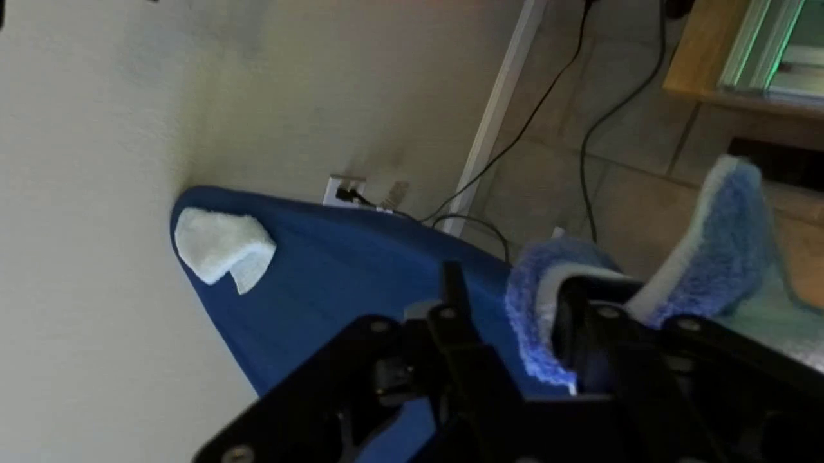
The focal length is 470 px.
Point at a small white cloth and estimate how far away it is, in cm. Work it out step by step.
Location: (223, 247)
Edge pixels: (211, 284), (233, 214)
Size in the image = √((233 − 211)² + (284 − 214)²) = 73 px
True size ≈ 11.2 cm
Depth = focal length × true size / size in the image = 470 × 11.2 / 73 = 72.1 cm
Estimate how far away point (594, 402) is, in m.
0.095
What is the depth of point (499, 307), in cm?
45.2
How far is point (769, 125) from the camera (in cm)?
104.6
